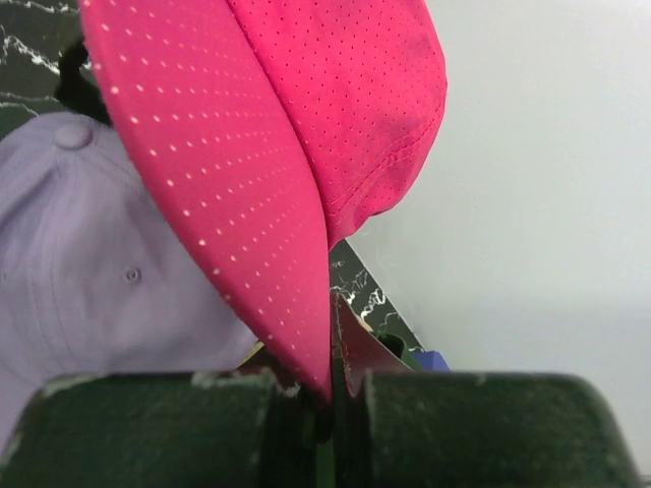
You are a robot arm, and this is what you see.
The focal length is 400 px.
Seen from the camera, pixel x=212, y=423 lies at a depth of 3.1 centimeters.
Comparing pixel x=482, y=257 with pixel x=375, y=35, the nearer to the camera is pixel x=375, y=35.
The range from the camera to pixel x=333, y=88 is 12.0 centimeters.
